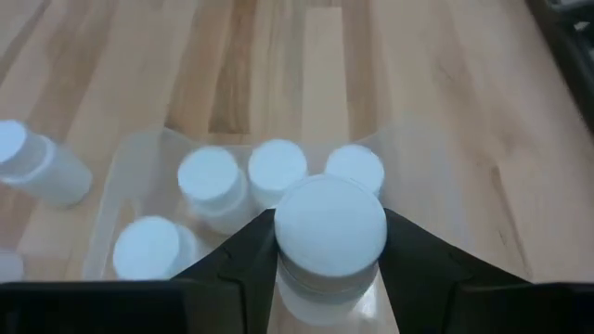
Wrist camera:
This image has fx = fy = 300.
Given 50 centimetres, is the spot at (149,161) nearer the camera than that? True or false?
true
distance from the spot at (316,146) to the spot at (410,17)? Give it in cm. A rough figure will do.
20
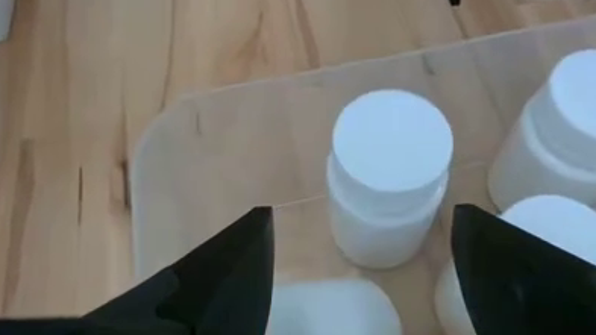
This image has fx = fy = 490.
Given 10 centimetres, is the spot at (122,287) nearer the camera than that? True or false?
false
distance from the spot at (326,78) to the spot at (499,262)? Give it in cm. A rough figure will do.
18
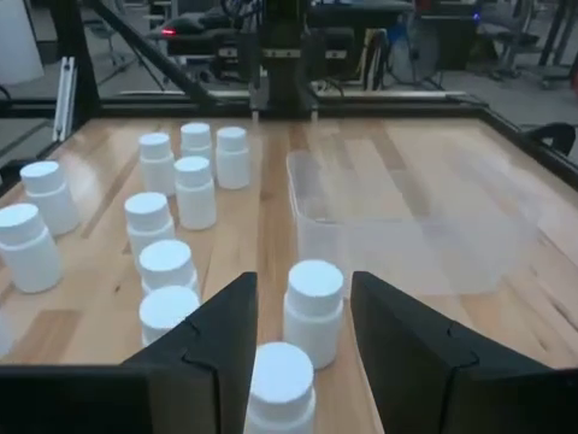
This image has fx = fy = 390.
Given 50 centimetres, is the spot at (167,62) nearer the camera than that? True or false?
false
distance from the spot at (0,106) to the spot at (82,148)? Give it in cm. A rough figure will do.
28
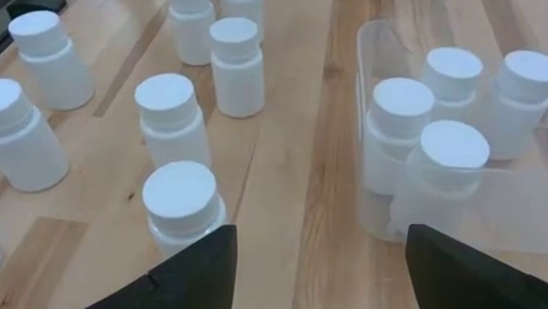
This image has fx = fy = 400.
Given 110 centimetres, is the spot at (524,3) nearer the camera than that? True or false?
true
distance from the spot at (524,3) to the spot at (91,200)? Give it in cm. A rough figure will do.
51
